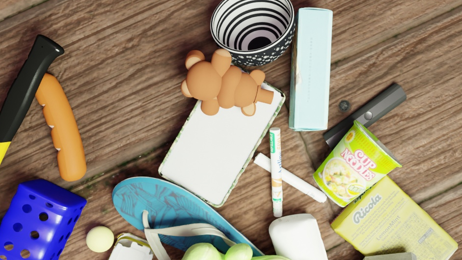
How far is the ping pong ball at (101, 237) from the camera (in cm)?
69.3
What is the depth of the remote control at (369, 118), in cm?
71.9
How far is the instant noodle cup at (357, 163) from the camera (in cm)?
68.6
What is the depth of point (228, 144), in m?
0.662
